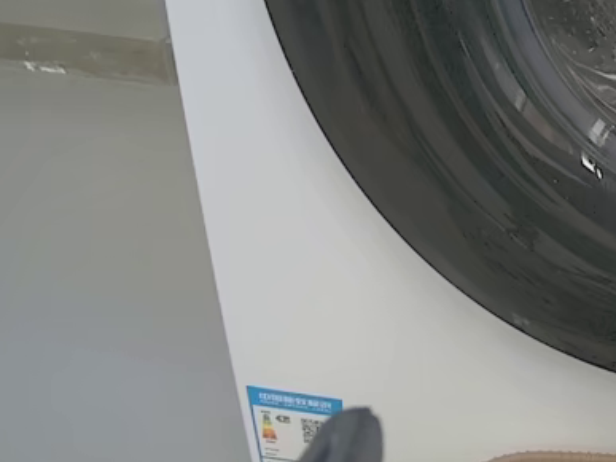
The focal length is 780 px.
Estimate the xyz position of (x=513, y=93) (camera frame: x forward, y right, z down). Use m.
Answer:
(0.373, 0.096, -0.067)

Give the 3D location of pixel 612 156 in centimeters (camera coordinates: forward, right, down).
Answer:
(38.4, 15.2, -3.9)

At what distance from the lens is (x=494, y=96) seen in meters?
0.370

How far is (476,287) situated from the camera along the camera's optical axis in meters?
0.406

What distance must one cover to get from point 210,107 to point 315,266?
0.102m

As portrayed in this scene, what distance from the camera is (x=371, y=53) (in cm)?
36.5

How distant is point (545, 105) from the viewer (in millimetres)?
377

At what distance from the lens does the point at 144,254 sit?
2.953 feet

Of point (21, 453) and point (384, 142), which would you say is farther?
point (21, 453)

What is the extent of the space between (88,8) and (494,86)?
1.054 metres

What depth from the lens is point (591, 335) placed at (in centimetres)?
39.7

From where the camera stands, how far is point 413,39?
36.1cm

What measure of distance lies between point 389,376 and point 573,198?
181 millimetres

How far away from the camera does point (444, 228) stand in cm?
39.5

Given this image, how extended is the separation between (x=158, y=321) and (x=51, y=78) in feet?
2.062

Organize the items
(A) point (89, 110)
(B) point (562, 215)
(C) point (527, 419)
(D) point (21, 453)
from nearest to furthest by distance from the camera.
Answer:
(B) point (562, 215), (C) point (527, 419), (D) point (21, 453), (A) point (89, 110)

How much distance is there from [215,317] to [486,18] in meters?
0.502

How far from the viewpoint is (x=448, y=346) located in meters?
0.469

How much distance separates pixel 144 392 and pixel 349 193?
367 millimetres

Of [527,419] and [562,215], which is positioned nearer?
[562,215]

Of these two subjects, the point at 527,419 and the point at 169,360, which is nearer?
the point at 527,419

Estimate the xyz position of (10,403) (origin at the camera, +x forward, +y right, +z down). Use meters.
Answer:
(0.731, -0.236, 0.144)

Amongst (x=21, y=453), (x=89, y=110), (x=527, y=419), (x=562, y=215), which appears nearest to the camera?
(x=562, y=215)
